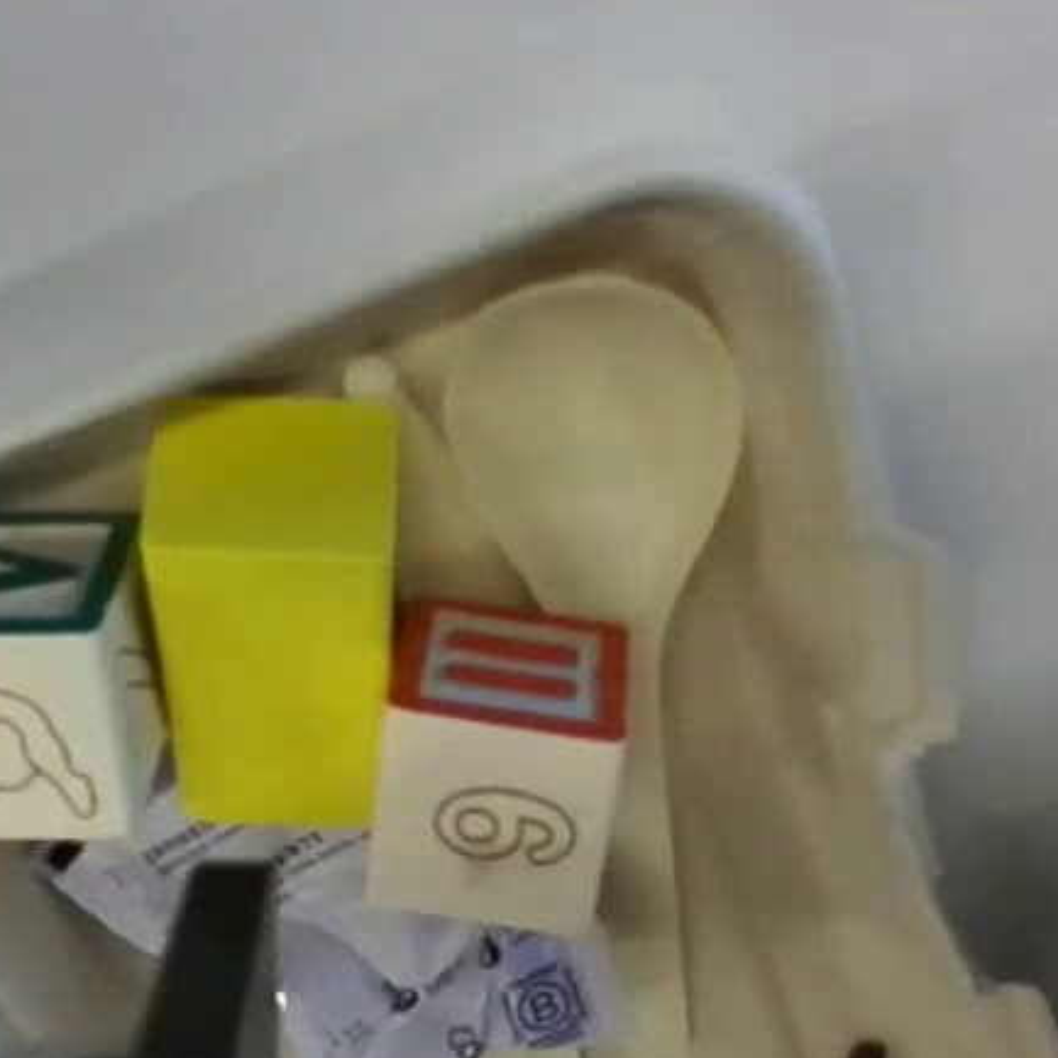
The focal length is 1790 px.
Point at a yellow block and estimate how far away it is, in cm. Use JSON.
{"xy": [272, 614], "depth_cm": 21.6}
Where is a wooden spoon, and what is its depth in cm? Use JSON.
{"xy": [594, 448], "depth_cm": 22.5}
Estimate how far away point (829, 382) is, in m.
0.218
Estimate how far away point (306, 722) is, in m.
0.227
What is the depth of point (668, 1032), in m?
0.298
